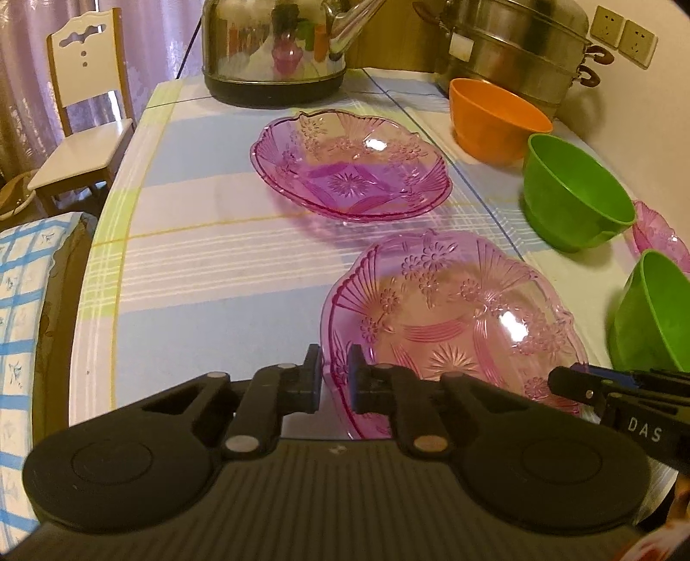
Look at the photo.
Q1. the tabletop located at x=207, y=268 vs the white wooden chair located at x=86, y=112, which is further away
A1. The white wooden chair is the farther one.

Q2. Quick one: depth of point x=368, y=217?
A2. It's about 24.5 centimeters away.

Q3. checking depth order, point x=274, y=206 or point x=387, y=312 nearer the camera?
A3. Point x=387, y=312.

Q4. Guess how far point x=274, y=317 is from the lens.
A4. About 21.2 centimeters.

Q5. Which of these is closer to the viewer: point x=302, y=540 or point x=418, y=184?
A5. That would be point x=302, y=540.

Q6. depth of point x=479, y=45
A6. 37.4 centimeters or so.

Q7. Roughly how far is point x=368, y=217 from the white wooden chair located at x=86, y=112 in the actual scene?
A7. Roughly 156.1 centimeters.

